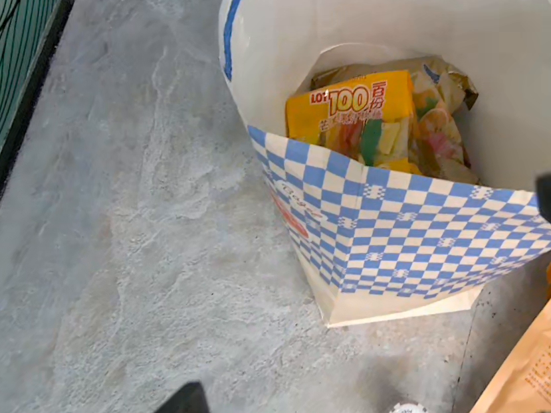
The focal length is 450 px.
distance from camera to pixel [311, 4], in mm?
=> about 414 millimetres
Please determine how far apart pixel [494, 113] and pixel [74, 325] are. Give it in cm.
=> about 45.7 centimetres
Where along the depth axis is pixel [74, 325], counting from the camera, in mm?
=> about 502 millimetres
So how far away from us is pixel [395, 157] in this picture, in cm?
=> about 41.2 centimetres
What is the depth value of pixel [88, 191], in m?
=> about 0.548 metres
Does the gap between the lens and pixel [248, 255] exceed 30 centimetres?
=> yes
